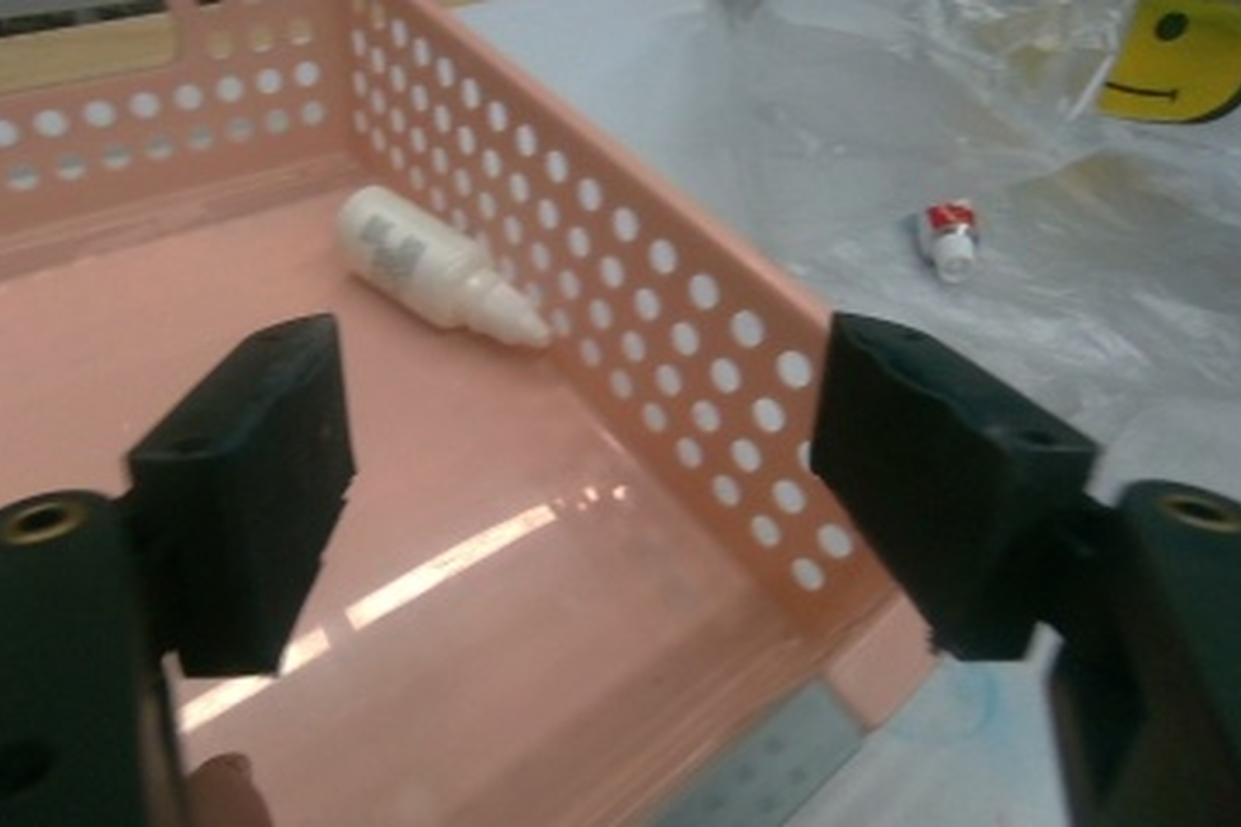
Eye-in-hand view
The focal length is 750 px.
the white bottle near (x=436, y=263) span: 8 cm
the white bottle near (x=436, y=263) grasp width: 3 cm
